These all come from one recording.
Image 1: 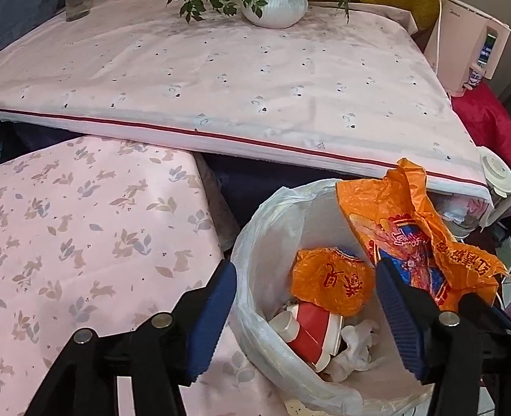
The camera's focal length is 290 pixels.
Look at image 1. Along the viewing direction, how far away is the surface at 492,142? 56cm
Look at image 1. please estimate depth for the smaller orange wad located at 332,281 39cm
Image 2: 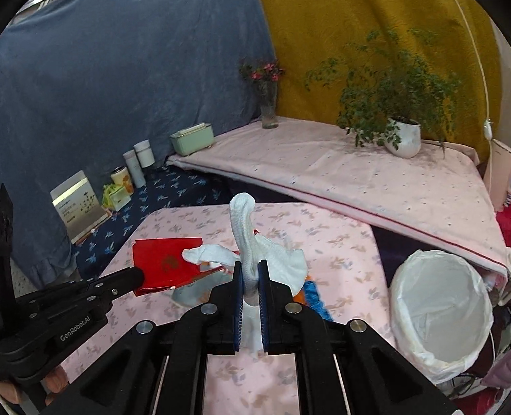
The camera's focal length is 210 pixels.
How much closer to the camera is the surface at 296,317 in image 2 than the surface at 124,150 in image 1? 29cm
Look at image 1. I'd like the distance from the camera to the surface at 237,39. 53cm
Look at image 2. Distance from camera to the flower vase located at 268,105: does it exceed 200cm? No
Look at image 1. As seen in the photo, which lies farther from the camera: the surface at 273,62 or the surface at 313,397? The surface at 273,62
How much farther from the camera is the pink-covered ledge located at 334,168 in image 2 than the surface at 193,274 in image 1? 35cm
